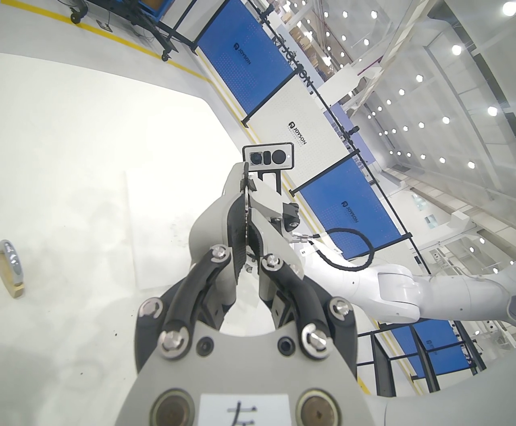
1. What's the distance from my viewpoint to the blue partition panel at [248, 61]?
291.8 cm
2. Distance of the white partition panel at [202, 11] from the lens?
263.8 cm
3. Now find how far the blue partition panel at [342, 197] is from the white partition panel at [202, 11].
353.0 cm
